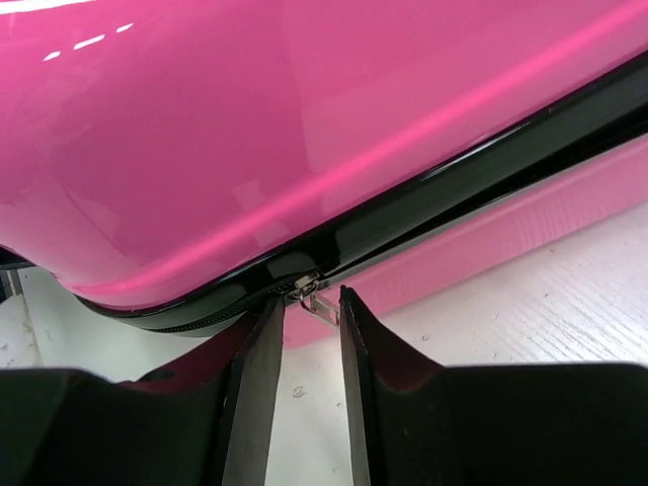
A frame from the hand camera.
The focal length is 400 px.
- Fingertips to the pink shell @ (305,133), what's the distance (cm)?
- 7 cm.
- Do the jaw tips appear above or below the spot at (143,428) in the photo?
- Above.
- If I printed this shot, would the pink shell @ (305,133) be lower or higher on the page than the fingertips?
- Higher.
